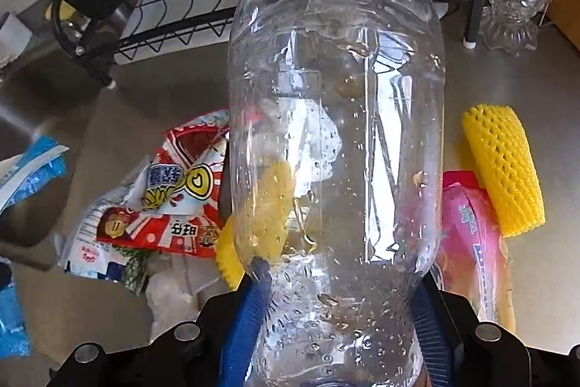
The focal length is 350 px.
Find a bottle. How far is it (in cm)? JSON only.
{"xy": [335, 64], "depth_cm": 9.1}
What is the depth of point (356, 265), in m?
0.10
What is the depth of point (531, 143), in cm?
24.4
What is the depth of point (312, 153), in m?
0.10
